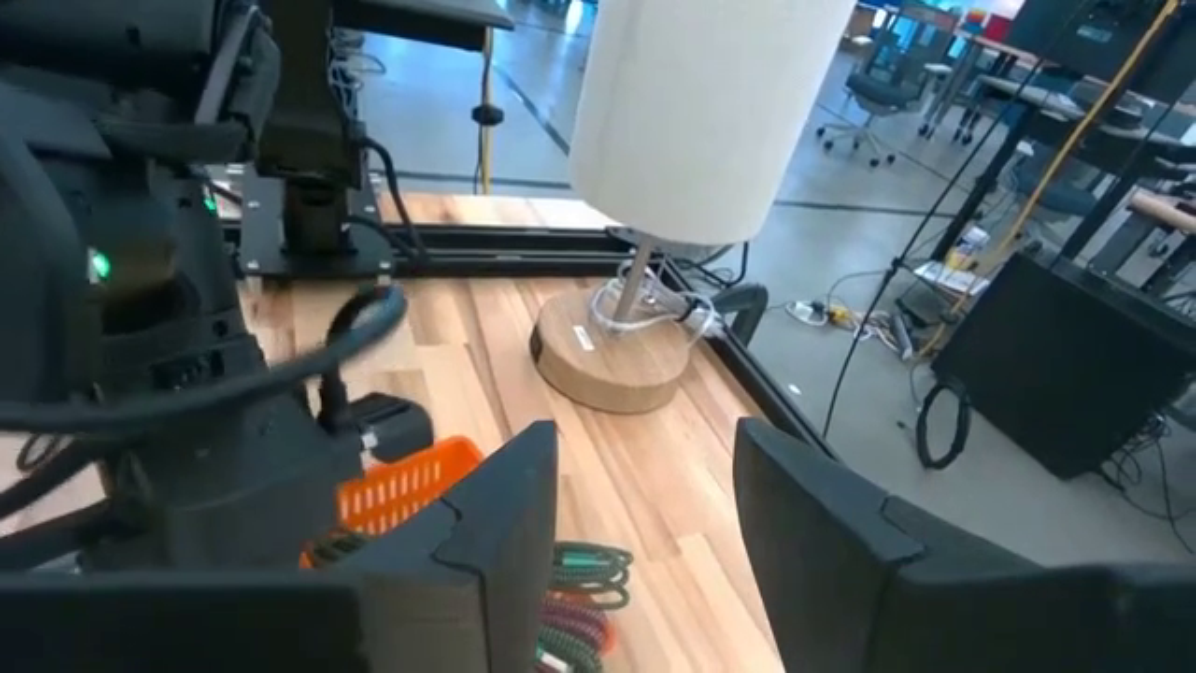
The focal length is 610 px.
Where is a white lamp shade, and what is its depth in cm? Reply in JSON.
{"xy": [707, 66], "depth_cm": 35.0}
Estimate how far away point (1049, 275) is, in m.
2.070
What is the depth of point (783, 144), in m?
0.399
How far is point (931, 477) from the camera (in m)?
1.936
